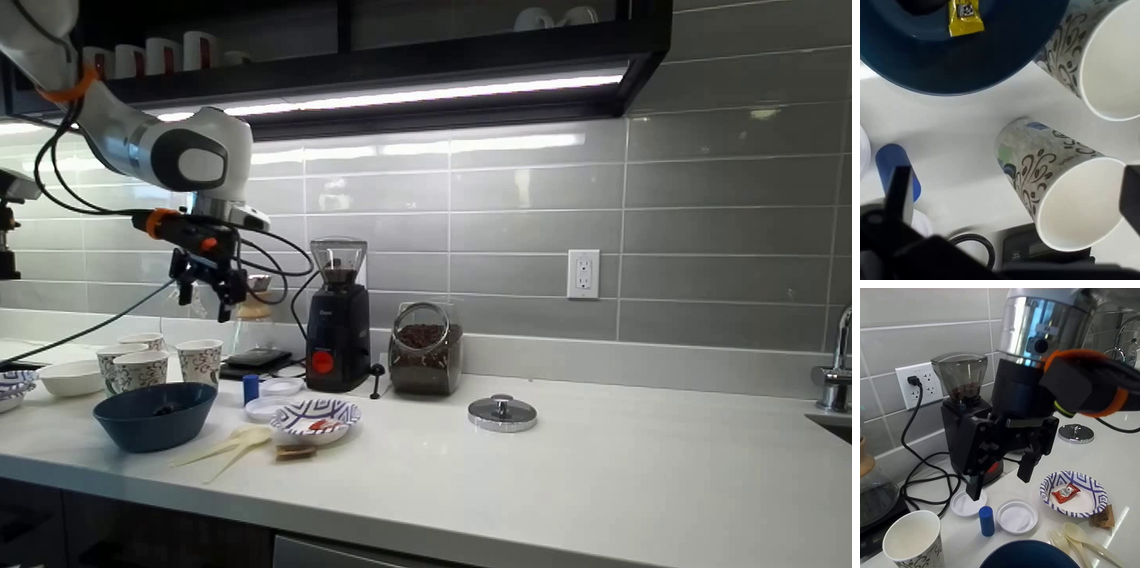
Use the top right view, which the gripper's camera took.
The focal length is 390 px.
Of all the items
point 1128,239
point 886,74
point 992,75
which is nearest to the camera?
point 886,74

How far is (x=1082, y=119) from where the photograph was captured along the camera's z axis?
0.43 m

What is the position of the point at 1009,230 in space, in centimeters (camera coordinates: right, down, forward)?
(1.0, 10.3, 45.4)

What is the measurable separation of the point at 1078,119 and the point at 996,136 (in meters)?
0.09

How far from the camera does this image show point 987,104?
14.72 inches

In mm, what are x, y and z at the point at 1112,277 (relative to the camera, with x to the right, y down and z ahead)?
(26, 33, 98)

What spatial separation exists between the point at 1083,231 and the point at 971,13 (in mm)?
203

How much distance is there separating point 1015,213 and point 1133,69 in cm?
21.3

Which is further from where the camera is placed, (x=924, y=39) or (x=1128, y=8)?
(x=924, y=39)

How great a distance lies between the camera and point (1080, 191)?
0.33 metres

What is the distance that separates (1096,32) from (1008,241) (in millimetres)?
273

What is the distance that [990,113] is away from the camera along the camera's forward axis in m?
0.38

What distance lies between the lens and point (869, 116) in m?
0.33

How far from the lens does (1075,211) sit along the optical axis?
0.34 metres

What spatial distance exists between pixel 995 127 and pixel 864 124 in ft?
0.42

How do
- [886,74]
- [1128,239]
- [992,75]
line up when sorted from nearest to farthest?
1. [886,74]
2. [992,75]
3. [1128,239]

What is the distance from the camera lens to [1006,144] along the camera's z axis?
1.227 ft

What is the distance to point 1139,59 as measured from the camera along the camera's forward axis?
304 millimetres

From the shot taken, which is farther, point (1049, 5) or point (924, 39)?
point (924, 39)

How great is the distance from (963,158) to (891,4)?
0.537 feet

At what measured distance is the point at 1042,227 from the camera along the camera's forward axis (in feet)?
1.03

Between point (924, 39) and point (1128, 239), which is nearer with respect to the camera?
point (924, 39)

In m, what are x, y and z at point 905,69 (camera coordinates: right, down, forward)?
(-0.070, -0.052, 0.281)
